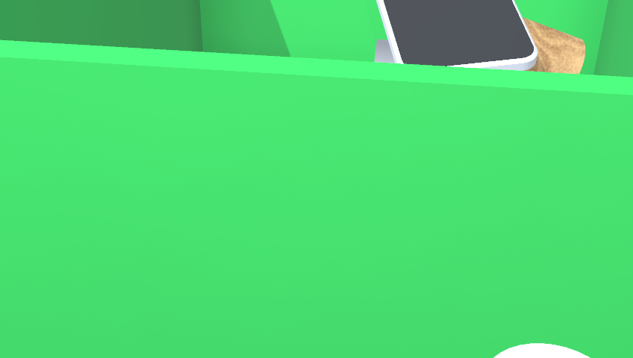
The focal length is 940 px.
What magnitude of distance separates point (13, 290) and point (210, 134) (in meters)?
0.093

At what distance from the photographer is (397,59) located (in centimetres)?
46.7

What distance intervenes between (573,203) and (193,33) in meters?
0.437

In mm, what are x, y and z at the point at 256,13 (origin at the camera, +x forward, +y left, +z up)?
(667, 43, 117)

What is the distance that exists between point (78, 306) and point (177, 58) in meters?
0.097

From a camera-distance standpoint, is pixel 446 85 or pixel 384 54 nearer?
pixel 446 85

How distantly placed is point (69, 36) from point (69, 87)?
0.544 feet

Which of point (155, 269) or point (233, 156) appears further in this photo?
point (155, 269)

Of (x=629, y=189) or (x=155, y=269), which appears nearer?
(x=629, y=189)

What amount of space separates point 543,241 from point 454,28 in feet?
0.758

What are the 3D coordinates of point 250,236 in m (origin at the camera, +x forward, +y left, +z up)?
(0.280, 0.020, -0.017)

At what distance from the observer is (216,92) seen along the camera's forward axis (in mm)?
254

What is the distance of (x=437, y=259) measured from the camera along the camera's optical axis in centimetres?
27.7

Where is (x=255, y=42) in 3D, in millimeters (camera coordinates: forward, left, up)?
(680, 44, 98)

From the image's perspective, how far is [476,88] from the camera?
24.4cm

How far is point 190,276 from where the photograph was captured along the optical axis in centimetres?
29.2

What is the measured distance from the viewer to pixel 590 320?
0.284m

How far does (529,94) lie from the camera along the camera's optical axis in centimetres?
24.4

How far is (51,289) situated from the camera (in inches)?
11.86

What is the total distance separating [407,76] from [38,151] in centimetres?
10.8

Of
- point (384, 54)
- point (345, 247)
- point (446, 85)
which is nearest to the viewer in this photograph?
point (446, 85)

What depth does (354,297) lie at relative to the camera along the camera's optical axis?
0.289m

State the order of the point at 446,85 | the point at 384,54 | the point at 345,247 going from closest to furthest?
the point at 446,85, the point at 345,247, the point at 384,54
